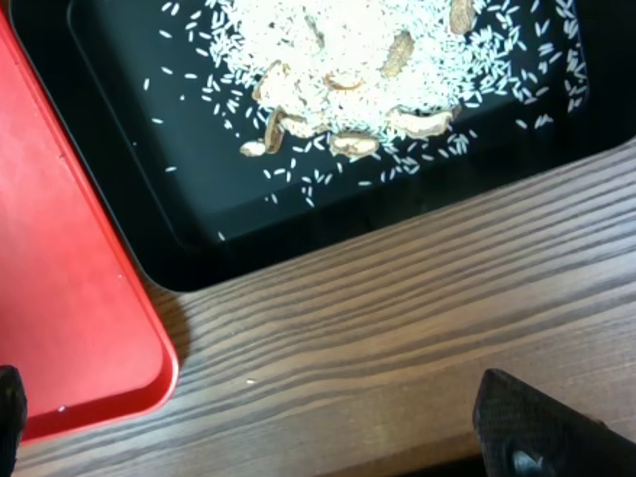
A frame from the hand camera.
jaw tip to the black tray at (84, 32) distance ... 24 centimetres
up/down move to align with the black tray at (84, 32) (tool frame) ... up by 6 centimetres
